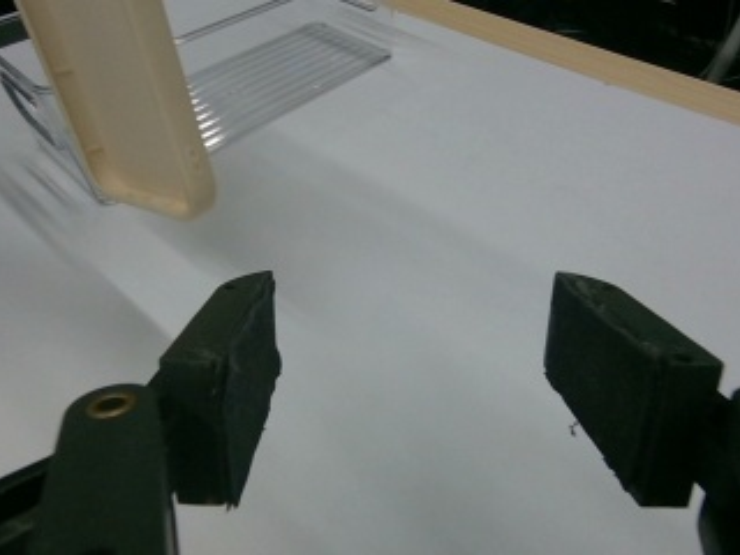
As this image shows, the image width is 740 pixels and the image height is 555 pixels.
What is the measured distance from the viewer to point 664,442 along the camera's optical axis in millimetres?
70

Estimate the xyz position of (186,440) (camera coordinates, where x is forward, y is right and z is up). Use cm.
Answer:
(6.9, -2.5, -2.3)

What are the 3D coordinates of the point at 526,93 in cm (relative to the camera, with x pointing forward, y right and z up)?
(36.2, 11.3, 13.3)

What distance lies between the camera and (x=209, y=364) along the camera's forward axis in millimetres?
67

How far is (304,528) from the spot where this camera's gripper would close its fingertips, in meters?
0.108

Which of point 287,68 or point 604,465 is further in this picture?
point 287,68

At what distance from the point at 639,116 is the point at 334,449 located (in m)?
0.302

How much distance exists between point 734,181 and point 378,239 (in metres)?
0.215

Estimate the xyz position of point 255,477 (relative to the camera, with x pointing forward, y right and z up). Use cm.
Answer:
(18.7, -4.3, -7.5)

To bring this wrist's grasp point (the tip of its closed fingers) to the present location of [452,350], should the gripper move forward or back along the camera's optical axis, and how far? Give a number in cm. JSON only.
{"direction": "forward", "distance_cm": 10.9}

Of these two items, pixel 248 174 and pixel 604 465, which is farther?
pixel 248 174

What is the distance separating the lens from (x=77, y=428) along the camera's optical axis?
0.201ft

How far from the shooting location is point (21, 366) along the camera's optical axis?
0.219m

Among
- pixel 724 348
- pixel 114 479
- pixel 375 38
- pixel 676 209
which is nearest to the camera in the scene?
pixel 114 479

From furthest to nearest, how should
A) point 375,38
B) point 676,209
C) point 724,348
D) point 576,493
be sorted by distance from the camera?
point 375,38 → point 676,209 → point 724,348 → point 576,493

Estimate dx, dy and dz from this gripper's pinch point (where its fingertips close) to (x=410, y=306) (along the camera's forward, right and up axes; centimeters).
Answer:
(12.6, 1.1, -0.7)

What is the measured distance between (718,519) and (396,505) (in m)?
0.132

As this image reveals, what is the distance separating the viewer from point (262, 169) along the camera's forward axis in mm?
307

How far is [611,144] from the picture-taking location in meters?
0.320

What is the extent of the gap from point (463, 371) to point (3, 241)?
251 millimetres

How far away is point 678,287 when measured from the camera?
9.56 inches

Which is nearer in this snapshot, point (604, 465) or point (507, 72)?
point (604, 465)

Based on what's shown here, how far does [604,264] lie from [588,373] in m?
0.191

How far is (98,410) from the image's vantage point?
0.215ft

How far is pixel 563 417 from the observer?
0.657 feet

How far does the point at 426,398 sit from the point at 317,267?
0.290 ft

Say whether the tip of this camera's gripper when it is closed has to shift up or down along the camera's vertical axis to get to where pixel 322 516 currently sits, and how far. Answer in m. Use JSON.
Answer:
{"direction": "down", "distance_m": 0.078}
